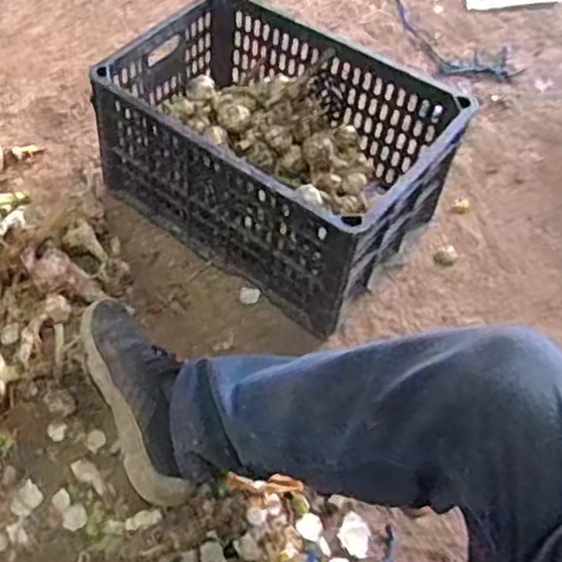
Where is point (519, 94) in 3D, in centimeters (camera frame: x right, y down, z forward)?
(43.7, -35.3, 136.8)

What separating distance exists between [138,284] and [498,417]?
1.951 ft

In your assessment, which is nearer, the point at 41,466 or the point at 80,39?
the point at 41,466

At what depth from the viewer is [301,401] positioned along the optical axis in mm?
674

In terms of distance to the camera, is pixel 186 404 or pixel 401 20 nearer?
pixel 186 404

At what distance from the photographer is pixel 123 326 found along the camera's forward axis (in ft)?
2.926

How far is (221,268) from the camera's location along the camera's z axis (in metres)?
1.038

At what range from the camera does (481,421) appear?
1.814 ft

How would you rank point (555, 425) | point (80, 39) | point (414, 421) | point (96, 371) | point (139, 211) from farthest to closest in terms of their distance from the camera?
point (80, 39) → point (139, 211) → point (96, 371) → point (414, 421) → point (555, 425)

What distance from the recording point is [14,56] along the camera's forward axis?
133.6 cm

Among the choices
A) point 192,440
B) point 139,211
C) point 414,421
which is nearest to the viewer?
point 414,421

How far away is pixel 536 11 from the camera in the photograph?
1536 mm

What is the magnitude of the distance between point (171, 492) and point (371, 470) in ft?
0.827

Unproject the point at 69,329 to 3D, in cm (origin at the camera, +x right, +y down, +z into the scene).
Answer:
(-29.1, 6.6, 93.8)

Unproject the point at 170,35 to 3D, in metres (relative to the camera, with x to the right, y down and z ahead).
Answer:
(-0.168, -0.371, 1.018)

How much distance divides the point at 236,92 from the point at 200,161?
26.3 cm

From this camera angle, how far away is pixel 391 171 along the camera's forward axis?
3.625 ft

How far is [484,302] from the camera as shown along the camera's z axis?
1.055 m

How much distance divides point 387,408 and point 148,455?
315 millimetres

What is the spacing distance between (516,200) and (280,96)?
16.29 inches

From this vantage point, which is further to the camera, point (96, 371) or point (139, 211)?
point (139, 211)

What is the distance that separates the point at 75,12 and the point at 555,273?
3.522ft

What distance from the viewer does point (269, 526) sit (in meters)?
0.804
